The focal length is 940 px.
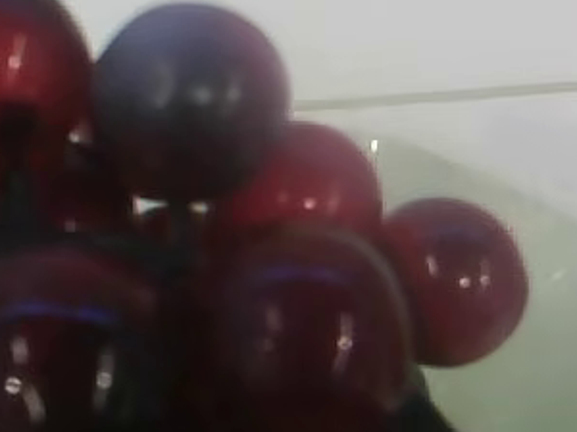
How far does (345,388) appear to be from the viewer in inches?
3.43

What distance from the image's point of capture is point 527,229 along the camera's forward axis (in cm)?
24.2

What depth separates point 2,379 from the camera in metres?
0.084

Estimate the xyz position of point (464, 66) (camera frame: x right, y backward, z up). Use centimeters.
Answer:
(6.4, -34.1, 5.4)

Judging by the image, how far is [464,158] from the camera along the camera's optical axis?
0.319m

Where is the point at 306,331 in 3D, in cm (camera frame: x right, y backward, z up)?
(0.2, -8.7, -1.0)

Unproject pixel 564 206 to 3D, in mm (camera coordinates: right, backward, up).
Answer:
(89, -310, 3)

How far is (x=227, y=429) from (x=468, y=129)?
25.2cm

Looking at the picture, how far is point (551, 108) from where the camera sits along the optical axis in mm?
332

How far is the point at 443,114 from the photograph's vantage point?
0.329m

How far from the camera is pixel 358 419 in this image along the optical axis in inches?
3.51

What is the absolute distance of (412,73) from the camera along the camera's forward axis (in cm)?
33.8

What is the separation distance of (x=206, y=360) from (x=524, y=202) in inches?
6.76

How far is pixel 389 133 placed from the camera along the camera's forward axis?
0.324 m
